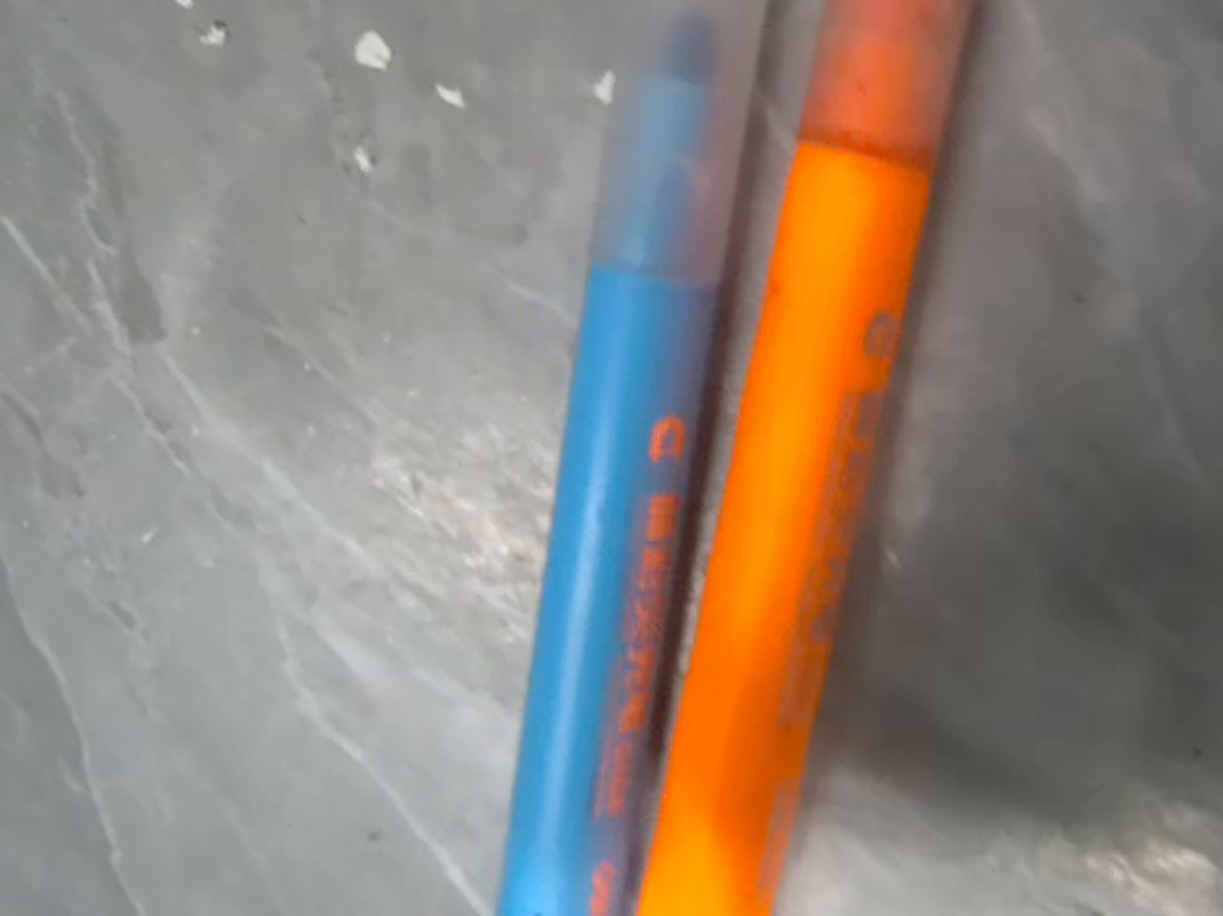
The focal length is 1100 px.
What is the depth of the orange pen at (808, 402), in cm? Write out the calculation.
Physical size ≈ 1.5 cm
Opposite edges: (744, 388), (883, 419)
Size in the image = √((883 - 744)² + (419 - 388)²) = 142 px
Distance = focal length × physical size / size in the image = 1100 × 1.5 / 142 = 11.6 cm
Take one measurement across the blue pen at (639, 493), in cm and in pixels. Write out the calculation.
Physical size ≈ 1.5 cm
Opposite edges: (559, 482), (688, 501)
Size in the image = √((688 - 559)² + (501 - 482)²) = 130 px
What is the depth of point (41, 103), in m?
0.14
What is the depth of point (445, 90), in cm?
13.3
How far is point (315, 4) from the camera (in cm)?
13.5
